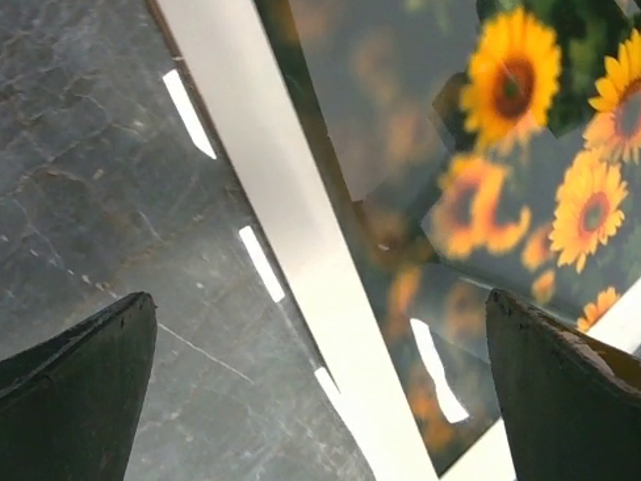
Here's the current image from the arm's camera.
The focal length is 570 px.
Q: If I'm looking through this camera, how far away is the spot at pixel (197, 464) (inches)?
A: 7.6 inches
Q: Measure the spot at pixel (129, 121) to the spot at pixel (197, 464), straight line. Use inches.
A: 4.6 inches
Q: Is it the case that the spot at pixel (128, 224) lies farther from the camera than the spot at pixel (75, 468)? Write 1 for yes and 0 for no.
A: 1
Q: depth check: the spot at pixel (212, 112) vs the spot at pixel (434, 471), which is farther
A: the spot at pixel (434, 471)
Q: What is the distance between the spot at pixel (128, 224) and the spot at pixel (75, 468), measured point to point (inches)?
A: 2.9 inches
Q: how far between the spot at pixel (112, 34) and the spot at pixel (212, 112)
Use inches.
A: 1.3 inches
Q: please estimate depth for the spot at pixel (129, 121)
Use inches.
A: 5.9 inches
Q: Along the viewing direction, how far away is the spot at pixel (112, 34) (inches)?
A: 5.6 inches
